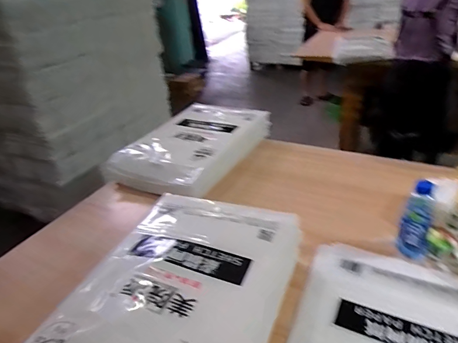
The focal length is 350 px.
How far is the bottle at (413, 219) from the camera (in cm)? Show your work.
Endpoints: (425, 179), (408, 258)
Real size ~ 19.7 cm
Apparent size = sqrt((425 - 408)**2 + (258 - 179)**2) = 81 px
Depth = focal length * real size / apparent size = 350 * 19.7 / 81 = 85.1 cm
